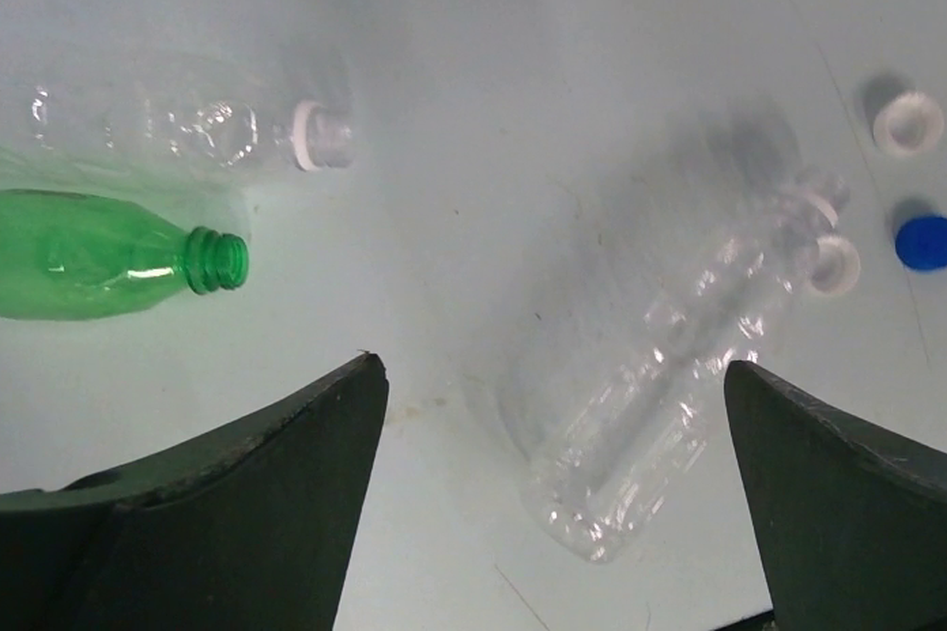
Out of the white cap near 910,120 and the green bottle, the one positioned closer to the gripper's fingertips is the green bottle.
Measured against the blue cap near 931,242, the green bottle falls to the left in the image.
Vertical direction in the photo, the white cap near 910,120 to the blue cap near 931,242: down.
